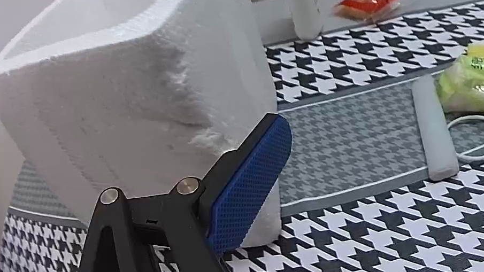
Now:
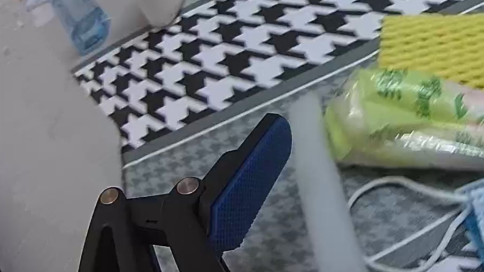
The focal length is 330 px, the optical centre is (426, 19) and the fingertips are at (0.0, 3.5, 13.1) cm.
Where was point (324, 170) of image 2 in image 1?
[434, 109]
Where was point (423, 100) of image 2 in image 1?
out of view
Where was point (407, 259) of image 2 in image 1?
[477, 153]
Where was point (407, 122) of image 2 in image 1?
out of view
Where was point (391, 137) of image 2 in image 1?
[475, 86]
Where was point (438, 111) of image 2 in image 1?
out of view
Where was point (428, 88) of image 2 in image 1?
out of view
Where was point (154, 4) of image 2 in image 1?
[308, 24]
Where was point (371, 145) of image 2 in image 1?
[465, 90]
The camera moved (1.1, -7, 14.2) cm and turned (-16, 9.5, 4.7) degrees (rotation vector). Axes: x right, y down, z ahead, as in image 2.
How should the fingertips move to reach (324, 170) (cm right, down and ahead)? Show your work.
Match in image 1: (434, 109)
Lens distortion: too large to triangulate
Estimated depth ≈ 13.3 cm
Right of the camera ≈ -4.6 cm
Down from the camera ≈ 6.9 cm
From the fingertips = (right, down, depth) - fingertips = (-4.6, 6.9, 13.3) - (0.0, 3.5, 13.1) = (-4.6, 3.4, 0.2) cm
Between the fingers? no
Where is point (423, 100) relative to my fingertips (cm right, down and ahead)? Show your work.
Match in image 1: out of view, so can't triangulate
Estimated depth ≈ 13.4 cm
Right of the camera = (x - centre x) × depth / focal length = (423 - 426) × 13.4 / 330 = -0.1 cm
Down from the camera = (y - centre y) × depth / focal length = (100 - 19) × 13.4 / 330 = 3.3 cm
From the fingertips = (right, down, depth) - fingertips = (-0.1, 3.3, 13.4) - (0.0, 3.5, 13.1) = (-0.1, -0.2, 0.3) cm
Between the fingers? yes
